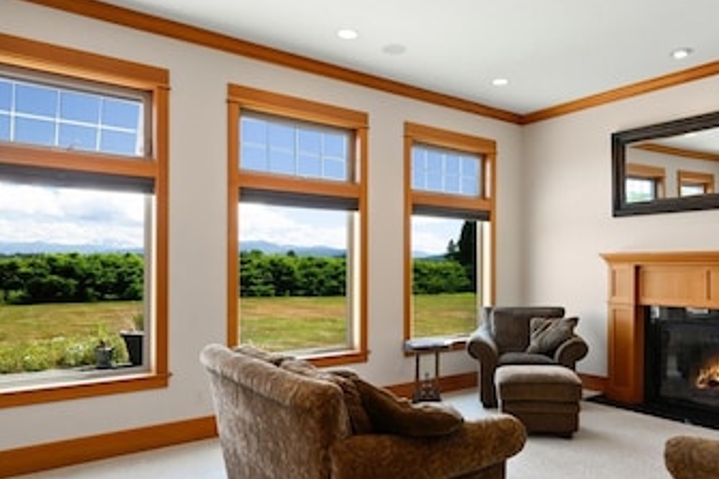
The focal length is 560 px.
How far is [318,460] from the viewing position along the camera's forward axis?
203 centimetres

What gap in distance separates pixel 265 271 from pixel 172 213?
0.89 meters

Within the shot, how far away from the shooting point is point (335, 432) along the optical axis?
2015 mm

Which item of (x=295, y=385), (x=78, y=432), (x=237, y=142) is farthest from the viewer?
(x=237, y=142)

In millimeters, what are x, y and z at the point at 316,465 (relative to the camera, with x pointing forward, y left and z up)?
(2040, 145, -824)

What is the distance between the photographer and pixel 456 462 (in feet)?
7.09

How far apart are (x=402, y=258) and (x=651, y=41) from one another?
2.73m

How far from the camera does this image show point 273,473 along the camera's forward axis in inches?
93.4

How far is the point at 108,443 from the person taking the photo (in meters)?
3.90

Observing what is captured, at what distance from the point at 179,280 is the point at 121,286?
1.28 feet

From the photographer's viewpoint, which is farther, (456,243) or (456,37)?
(456,243)

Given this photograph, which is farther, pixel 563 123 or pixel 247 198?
pixel 563 123

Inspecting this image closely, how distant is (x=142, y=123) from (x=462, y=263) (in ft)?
10.9

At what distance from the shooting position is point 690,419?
13.9 feet

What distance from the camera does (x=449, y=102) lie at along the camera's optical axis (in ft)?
18.7

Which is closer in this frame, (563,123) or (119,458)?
(119,458)

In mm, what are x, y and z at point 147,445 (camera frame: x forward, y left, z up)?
(4029, 1436, -1436)

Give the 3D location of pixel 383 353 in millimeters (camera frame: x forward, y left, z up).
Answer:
(5162, -245, -1060)

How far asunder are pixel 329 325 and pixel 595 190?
2.96 metres

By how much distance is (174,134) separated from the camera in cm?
426

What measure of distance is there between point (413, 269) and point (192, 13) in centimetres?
286

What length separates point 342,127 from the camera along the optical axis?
5119mm

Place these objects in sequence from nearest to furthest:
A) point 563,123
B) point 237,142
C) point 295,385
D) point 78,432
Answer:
point 295,385 < point 78,432 < point 237,142 < point 563,123
